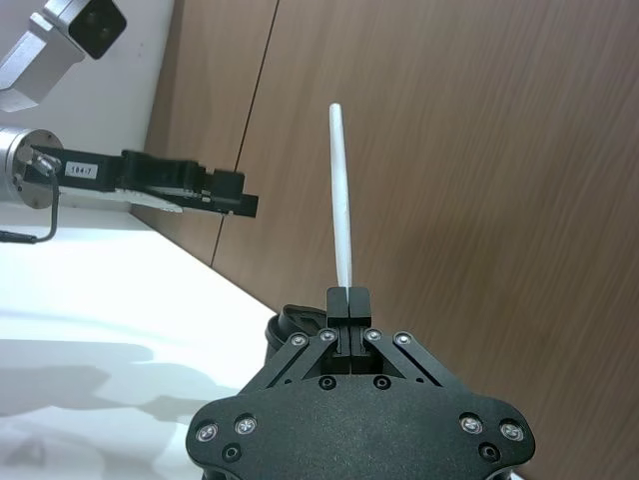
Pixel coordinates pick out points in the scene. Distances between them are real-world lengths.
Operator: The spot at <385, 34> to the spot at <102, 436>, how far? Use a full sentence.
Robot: The actual distance between the spot at <385, 34> and the spot at <102, 436> is close to 56.3 centimeters.
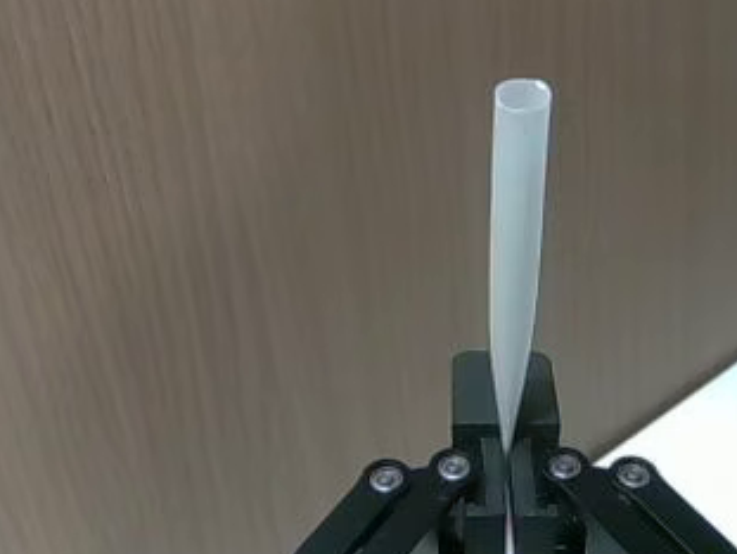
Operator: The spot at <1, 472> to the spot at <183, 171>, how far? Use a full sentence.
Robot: The actual distance between the spot at <1, 472> and the spot at <183, 171> is close to 11.8 centimeters.
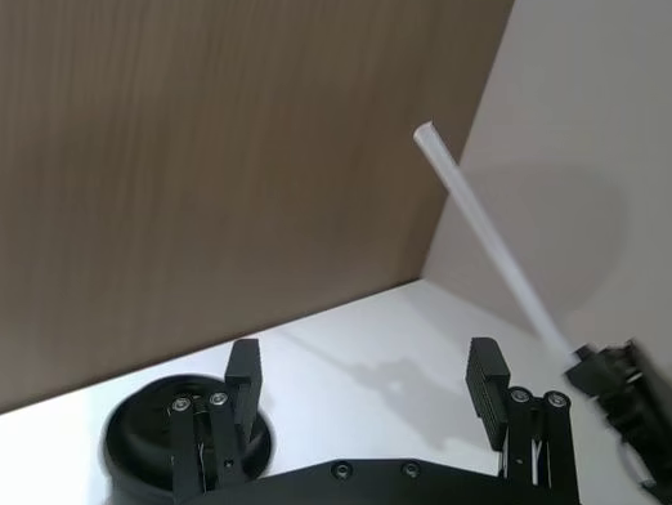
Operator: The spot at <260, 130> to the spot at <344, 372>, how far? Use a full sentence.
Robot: The actual distance between the spot at <260, 130> and the spot at <344, 372> is close to 26.2 centimeters.
